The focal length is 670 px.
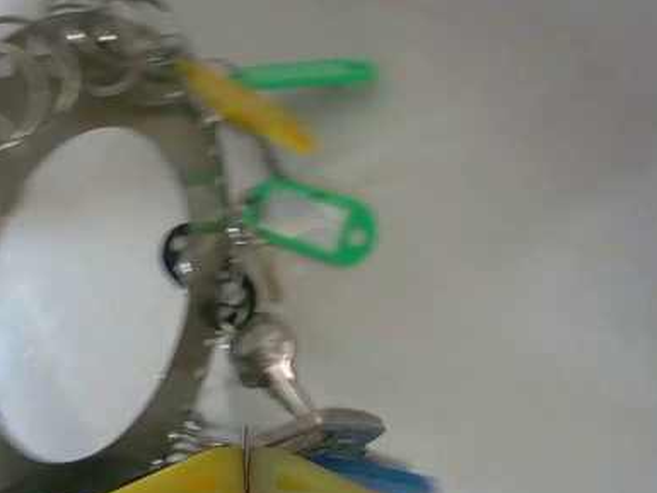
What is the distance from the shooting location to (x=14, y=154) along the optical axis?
0.120 metres

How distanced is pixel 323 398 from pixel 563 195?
0.309 feet

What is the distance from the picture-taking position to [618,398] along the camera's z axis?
0.608 ft

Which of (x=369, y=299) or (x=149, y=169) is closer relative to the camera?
(x=369, y=299)

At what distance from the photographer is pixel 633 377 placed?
0.605ft

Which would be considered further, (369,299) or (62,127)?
(369,299)

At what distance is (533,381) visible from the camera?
0.636ft

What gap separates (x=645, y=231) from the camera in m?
0.188

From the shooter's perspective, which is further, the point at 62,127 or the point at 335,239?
the point at 335,239

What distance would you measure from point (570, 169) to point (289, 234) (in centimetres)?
8.9

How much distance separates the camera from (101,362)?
256 mm

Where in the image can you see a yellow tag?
(246, 110)

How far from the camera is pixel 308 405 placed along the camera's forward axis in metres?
0.219

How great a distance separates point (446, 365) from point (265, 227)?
7.6 cm

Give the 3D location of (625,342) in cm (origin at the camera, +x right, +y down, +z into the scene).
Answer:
(7.7, 2.5, 18.7)

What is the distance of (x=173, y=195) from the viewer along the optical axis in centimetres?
25.3

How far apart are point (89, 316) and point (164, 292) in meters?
0.039

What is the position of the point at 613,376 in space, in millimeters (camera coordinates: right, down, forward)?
(74, 34, 186)
